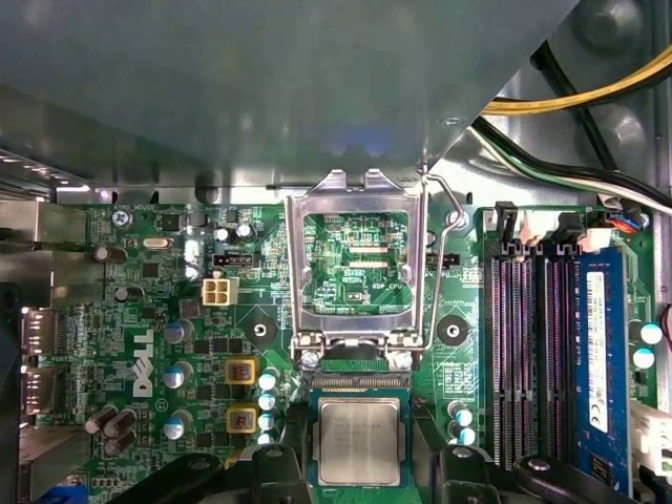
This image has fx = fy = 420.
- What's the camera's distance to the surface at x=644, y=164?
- 17.5cm
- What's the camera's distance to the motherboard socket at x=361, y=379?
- 15.8cm
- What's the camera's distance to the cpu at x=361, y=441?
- 15.0cm
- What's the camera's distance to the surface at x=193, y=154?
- 12.7cm
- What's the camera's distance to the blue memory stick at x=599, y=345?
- 14.1cm
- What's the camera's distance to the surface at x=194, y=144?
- 11.6cm
